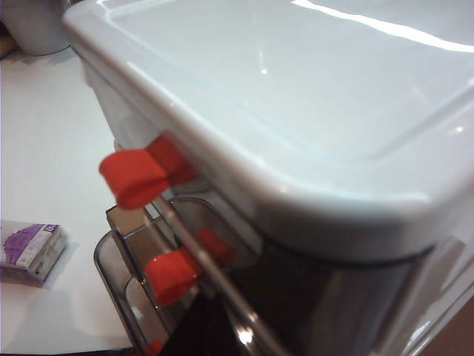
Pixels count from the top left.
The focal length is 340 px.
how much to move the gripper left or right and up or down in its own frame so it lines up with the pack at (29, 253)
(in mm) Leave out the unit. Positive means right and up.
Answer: [-189, -141]
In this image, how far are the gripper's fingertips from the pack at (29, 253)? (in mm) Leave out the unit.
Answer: 286
